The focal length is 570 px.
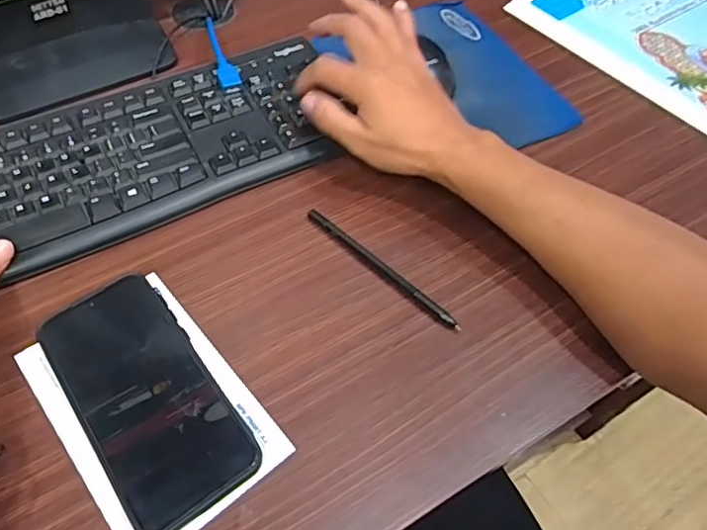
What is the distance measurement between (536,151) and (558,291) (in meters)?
0.15

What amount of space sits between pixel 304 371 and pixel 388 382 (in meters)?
0.05

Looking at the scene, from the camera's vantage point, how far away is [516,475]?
112.3 cm

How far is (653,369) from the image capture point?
37.9 cm

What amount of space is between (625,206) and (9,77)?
1.727 ft

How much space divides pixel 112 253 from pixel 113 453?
15.8 centimetres

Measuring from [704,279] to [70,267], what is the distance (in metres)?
0.41

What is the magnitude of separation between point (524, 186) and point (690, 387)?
15.4 cm

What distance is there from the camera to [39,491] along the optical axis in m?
0.31

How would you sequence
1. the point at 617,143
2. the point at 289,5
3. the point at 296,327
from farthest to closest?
the point at 289,5 → the point at 617,143 → the point at 296,327

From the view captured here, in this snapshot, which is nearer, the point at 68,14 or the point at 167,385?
the point at 167,385

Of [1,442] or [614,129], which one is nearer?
[1,442]

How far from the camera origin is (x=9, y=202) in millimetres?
402

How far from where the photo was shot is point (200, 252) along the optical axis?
416mm

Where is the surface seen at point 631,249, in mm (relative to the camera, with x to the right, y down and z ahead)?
(168, -10, 375)

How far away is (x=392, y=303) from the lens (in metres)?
0.41

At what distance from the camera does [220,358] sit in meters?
0.36

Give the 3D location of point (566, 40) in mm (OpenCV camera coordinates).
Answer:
(209, -226, 597)

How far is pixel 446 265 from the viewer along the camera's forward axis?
430mm

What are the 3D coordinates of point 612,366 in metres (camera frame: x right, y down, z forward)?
(0.164, 0.065, 0.394)

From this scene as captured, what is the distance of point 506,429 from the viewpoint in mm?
365

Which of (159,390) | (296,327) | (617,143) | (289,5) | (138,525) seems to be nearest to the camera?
(138,525)
